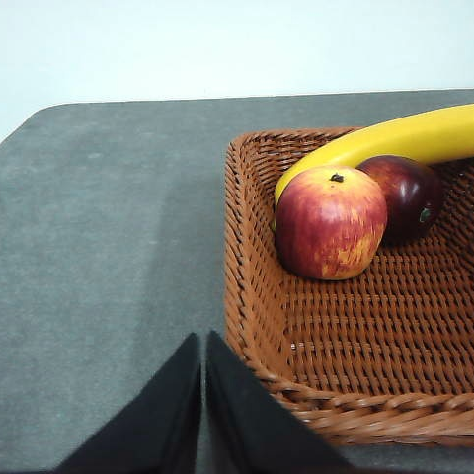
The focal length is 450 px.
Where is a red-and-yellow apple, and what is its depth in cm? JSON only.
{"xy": [331, 212], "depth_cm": 27.0}
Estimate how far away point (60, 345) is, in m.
0.284
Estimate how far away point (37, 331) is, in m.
0.295
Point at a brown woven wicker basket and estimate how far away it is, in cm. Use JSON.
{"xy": [392, 355], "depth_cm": 25.5}
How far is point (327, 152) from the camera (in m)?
0.354
